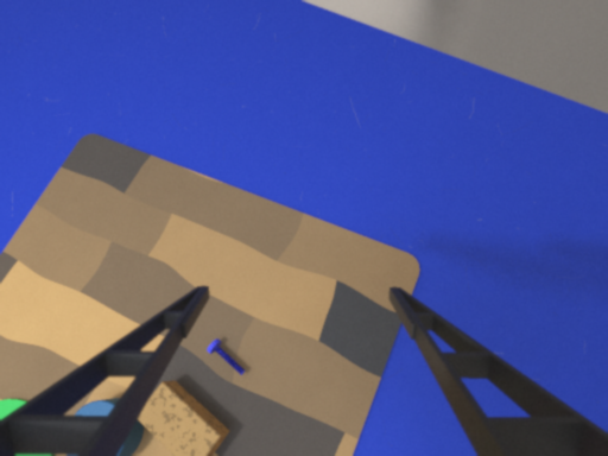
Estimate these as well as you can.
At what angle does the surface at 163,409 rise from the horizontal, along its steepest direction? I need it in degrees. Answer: 0
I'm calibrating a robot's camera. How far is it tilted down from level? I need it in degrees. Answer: 69
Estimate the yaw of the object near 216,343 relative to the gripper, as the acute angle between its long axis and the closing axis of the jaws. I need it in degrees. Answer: 39
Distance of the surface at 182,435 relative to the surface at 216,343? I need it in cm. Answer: 6.4
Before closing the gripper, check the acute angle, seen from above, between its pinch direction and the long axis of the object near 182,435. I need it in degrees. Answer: 37
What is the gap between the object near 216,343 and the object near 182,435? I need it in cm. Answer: 3.3
